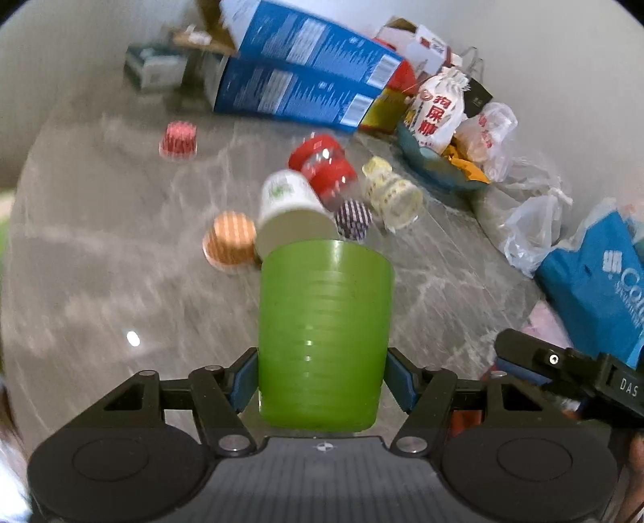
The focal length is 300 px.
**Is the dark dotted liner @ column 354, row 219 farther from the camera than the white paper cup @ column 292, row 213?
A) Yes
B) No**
A

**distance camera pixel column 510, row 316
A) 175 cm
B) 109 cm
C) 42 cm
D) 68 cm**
C

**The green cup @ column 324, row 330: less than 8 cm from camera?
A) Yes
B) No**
B

